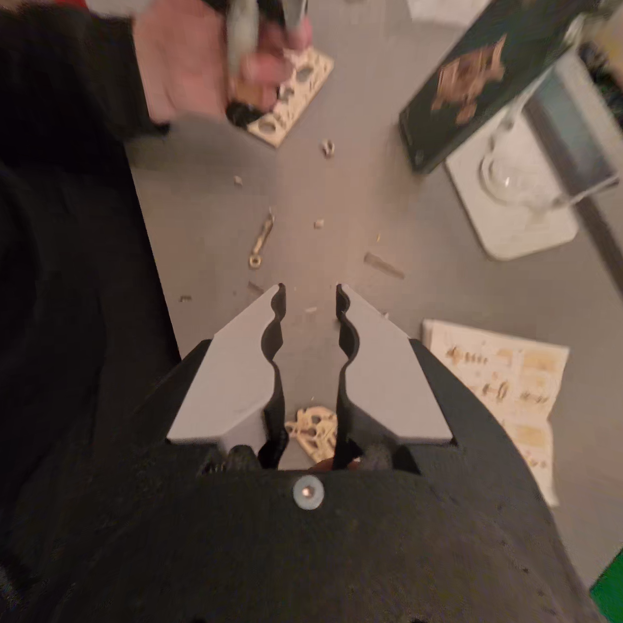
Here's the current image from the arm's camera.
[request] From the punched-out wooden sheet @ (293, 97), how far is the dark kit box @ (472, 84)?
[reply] 20.6 centimeters
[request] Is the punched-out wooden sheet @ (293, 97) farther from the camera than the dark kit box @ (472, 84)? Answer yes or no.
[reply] Yes
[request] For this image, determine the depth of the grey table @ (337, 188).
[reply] 32.6 centimeters
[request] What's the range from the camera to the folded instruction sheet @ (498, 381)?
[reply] 29.0 centimeters
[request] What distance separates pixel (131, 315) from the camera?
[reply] 25.4 centimeters
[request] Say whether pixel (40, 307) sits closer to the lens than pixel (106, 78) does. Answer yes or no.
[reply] Yes
